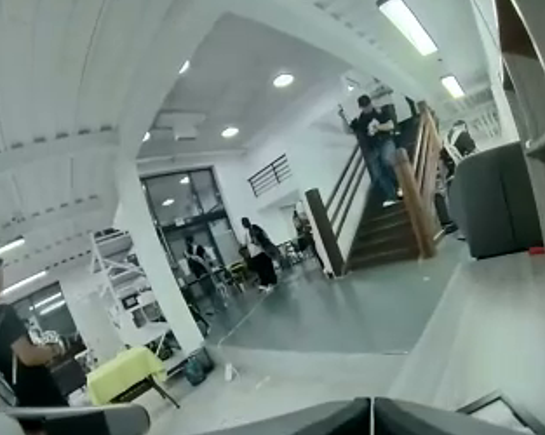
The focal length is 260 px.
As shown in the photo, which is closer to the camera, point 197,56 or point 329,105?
point 197,56

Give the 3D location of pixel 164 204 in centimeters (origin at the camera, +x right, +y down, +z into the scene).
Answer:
(-233.8, -31.8, 605.4)

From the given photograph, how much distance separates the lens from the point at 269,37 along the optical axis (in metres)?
3.077

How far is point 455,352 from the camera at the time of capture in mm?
362

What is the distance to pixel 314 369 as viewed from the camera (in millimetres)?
1653

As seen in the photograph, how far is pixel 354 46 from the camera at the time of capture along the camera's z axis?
2539 mm

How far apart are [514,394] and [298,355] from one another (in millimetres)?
1720

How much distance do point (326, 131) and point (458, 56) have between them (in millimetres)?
2337

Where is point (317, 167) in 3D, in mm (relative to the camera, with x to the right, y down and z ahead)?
(663, -773, 4105)

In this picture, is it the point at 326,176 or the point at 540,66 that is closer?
the point at 540,66

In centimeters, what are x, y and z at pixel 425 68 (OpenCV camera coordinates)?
(199.4, -228.8, 325.6)

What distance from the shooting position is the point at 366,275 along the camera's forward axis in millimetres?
3004

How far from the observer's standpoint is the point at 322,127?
4.423 m

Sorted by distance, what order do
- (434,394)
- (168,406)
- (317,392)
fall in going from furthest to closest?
1. (168,406)
2. (317,392)
3. (434,394)

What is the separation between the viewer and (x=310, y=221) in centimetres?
372.2

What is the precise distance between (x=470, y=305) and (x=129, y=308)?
4.104 metres

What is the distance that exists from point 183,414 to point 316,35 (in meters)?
3.574

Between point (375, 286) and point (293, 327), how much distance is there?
936mm

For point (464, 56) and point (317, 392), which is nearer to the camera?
point (317, 392)

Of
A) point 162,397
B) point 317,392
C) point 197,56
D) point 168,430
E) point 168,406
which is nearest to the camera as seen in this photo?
point 317,392

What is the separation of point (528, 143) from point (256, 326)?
291.1 cm

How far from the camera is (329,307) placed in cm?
242.2

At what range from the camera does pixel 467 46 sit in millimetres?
2572
